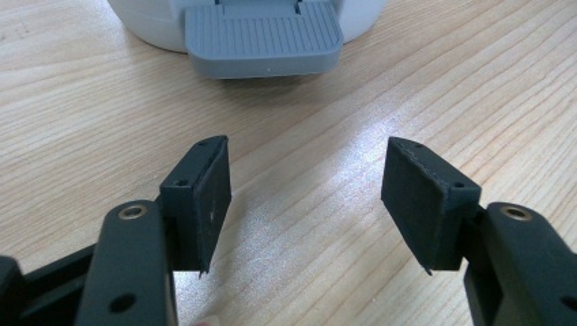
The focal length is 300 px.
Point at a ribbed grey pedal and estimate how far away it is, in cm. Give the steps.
Pixel: (253, 37)
Edge pixels: (185, 39), (342, 39)
Size in the image = 342 - 185 = 157 px
Real size ≈ 6.5 cm
Depth = focal length × real size / size in the image = 300 × 6.5 / 157 = 12.4 cm
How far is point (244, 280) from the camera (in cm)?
10.5
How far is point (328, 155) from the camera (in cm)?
13.2
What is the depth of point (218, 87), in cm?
14.8
